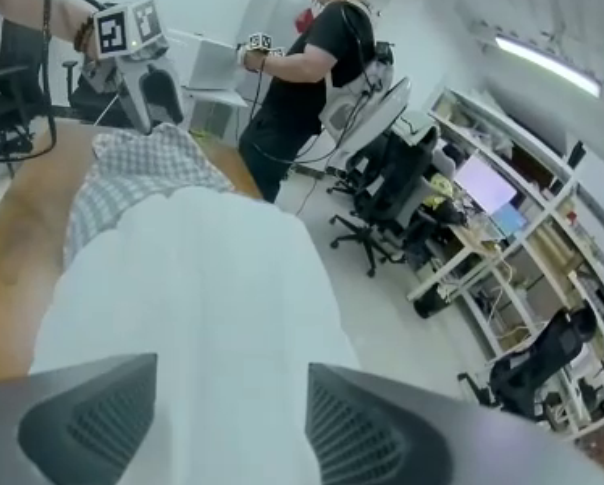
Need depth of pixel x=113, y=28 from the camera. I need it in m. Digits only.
0.21
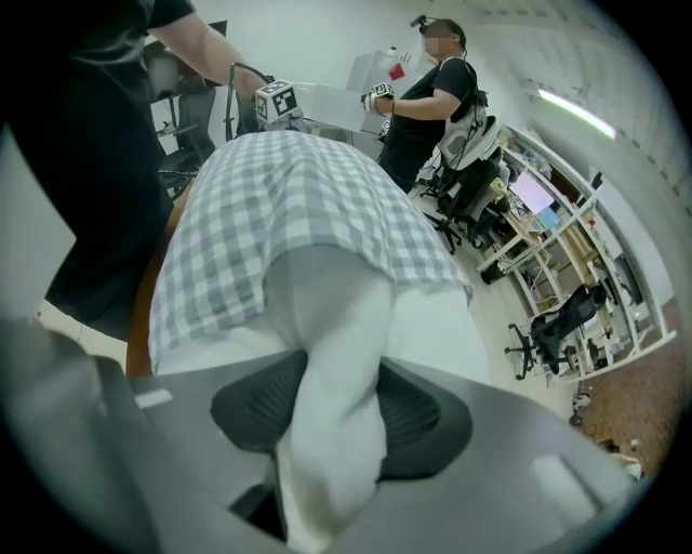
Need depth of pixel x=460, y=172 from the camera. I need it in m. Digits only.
1.49
